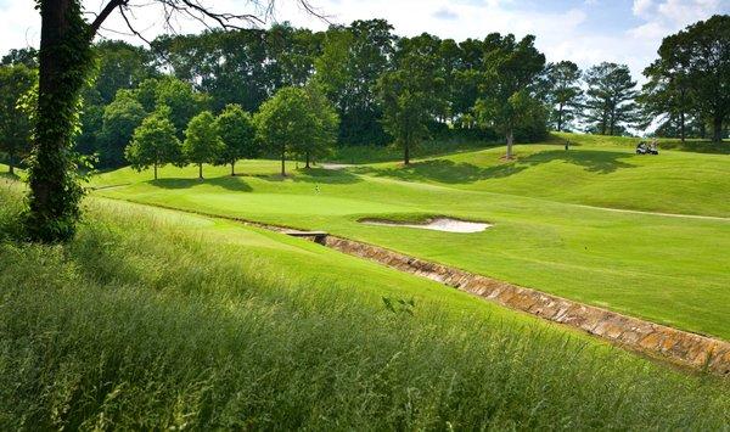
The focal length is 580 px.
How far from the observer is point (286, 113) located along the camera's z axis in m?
63.8

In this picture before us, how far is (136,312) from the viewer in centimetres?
579

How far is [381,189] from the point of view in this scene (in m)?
49.2

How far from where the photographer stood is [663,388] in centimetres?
652

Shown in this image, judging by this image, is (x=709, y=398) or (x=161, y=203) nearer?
(x=709, y=398)

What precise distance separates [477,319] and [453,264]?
959 cm

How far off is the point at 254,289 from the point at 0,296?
3945mm

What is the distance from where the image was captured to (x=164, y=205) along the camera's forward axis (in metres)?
36.6

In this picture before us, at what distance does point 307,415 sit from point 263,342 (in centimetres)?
110

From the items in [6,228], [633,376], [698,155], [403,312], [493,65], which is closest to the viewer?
[633,376]

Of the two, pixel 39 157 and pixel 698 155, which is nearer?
pixel 39 157

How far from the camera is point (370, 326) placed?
675 centimetres

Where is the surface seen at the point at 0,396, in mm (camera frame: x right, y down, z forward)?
(-2611, 1290, 4125)

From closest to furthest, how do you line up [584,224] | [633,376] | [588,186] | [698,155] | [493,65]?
[633,376]
[584,224]
[588,186]
[698,155]
[493,65]

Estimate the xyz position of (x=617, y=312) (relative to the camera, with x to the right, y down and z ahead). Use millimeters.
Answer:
(5748, 2189, 13109)

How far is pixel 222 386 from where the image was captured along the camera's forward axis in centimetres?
454

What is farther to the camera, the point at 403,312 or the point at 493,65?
the point at 493,65

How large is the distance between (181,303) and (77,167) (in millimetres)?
6473

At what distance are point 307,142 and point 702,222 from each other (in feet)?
139

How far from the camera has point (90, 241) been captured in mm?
11062

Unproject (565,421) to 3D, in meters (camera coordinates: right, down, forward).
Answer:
(1.71, 1.76, 4.92)

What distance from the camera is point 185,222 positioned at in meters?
20.1

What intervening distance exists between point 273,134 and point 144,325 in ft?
195
